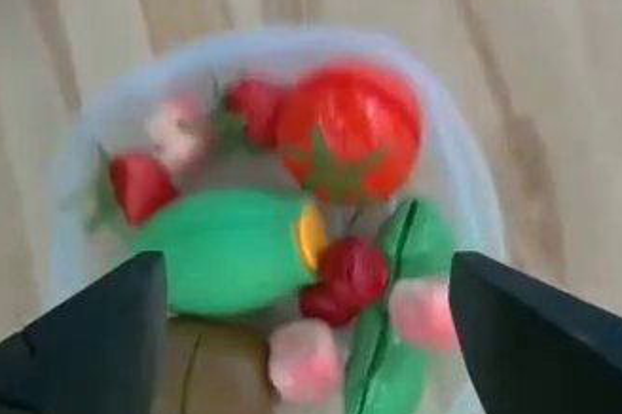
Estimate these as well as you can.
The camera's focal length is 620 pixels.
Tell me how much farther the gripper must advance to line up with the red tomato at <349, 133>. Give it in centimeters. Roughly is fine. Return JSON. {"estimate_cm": 11}
